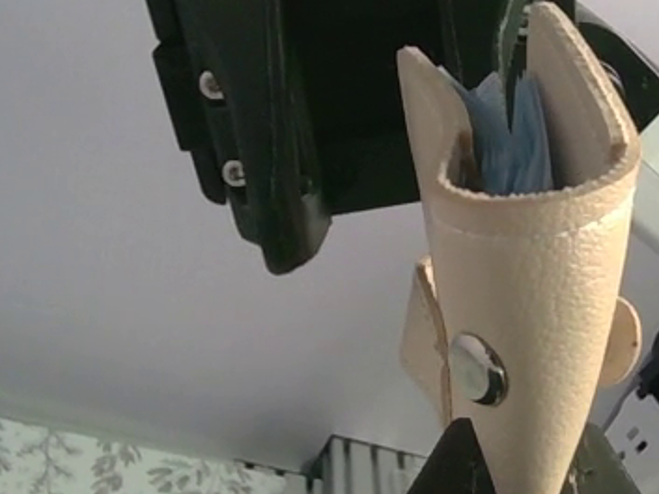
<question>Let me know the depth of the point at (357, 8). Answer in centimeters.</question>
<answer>about 18 centimeters</answer>
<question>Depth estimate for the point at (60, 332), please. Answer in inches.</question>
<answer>about 31 inches</answer>
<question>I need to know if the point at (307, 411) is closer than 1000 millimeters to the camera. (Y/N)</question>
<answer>Y</answer>
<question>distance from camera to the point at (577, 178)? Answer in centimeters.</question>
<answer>about 8 centimeters</answer>
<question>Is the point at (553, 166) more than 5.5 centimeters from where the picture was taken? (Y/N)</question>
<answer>Y</answer>
